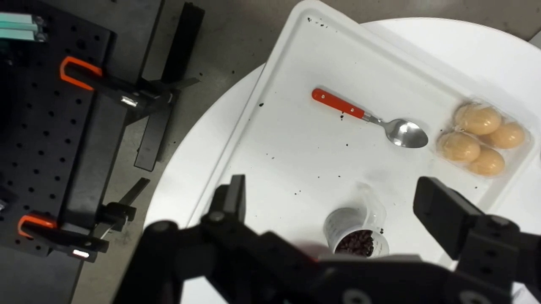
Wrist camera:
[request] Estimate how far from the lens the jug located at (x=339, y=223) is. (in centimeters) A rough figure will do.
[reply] 48 centimeters
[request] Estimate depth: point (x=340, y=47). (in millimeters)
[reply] 460 millimeters
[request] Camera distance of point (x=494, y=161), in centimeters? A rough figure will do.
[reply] 47 centimeters
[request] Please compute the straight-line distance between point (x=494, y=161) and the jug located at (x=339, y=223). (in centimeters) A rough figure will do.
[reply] 25 centimeters
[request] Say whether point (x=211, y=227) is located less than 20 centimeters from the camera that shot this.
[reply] yes
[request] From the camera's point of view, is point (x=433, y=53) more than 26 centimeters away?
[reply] yes
